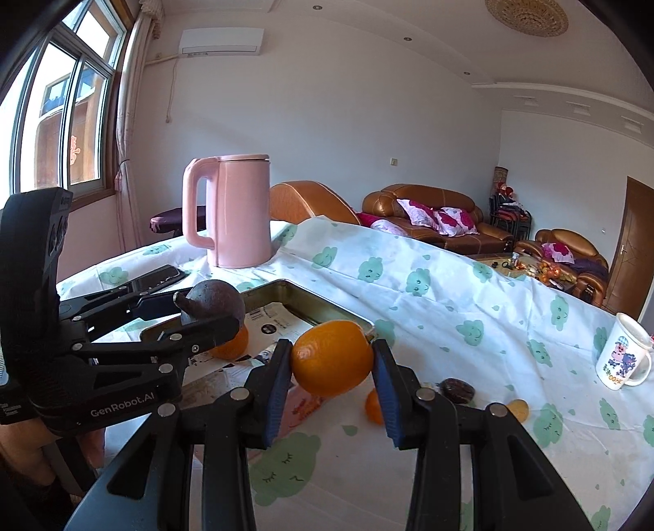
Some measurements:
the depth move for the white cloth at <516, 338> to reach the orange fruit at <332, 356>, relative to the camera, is closer
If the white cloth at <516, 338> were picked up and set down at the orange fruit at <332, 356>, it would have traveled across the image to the left.
